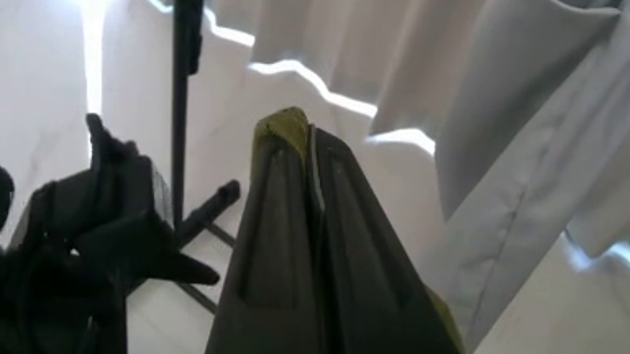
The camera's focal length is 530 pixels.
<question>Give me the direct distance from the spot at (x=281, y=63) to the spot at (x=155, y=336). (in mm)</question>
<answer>898mm</answer>
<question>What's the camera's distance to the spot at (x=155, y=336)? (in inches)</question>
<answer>38.6in</answer>
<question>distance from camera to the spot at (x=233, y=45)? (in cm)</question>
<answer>161.2cm</answer>
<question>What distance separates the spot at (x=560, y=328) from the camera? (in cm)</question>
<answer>120.4cm</answer>
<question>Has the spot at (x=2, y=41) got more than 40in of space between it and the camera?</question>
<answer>yes</answer>
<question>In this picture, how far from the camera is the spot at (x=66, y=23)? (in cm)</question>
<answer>152.4cm</answer>
